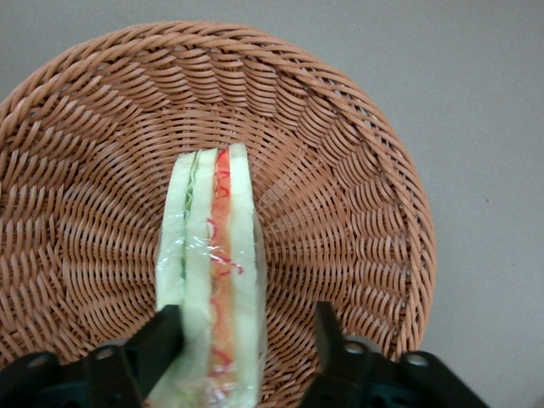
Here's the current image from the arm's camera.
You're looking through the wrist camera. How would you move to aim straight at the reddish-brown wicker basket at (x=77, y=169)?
126 millimeters left, 68 millimeters up
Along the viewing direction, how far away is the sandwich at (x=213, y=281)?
160 millimeters
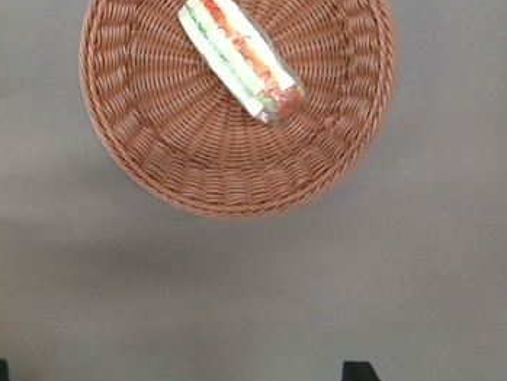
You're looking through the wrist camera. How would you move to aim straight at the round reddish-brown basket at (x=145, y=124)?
63 millimeters left, 49 millimeters up
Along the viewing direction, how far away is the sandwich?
476 millimeters
